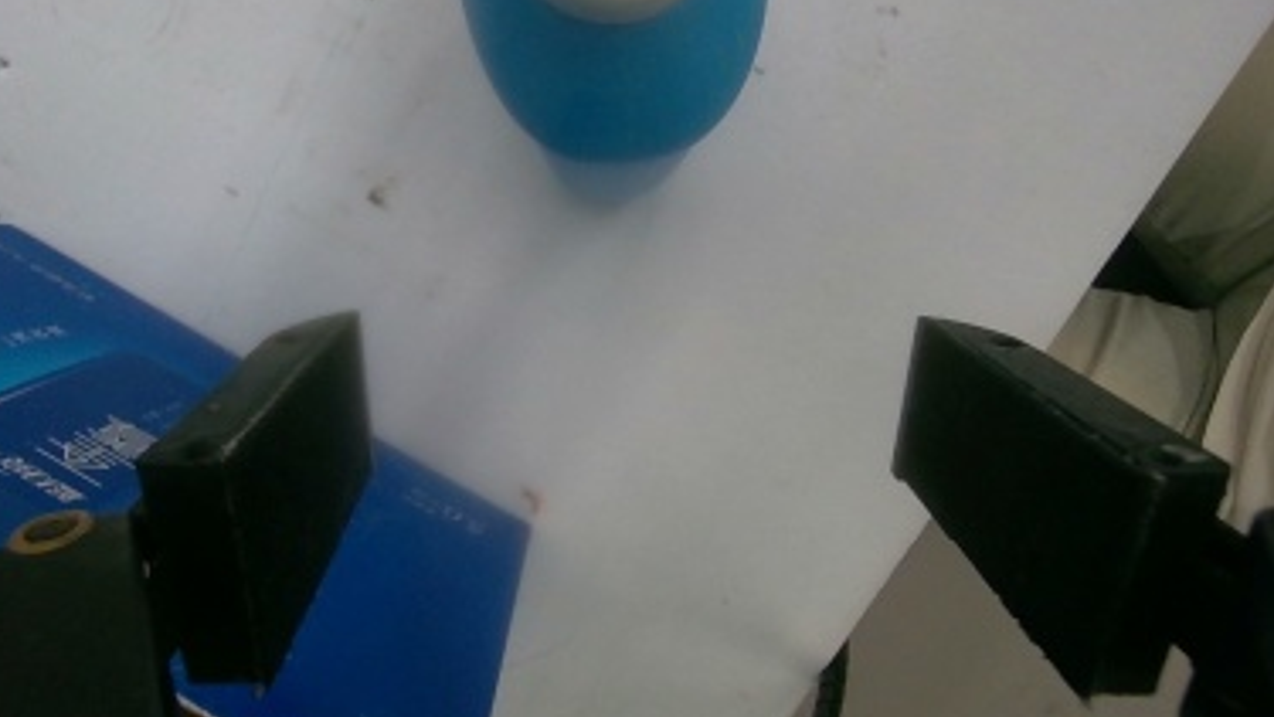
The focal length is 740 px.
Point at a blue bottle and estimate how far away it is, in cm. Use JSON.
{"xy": [616, 69], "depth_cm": 10.7}
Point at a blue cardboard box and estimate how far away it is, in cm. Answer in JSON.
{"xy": [18, 372], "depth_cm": 20.4}
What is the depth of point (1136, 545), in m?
0.07
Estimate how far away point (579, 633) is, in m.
0.31
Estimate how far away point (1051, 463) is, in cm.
7.8
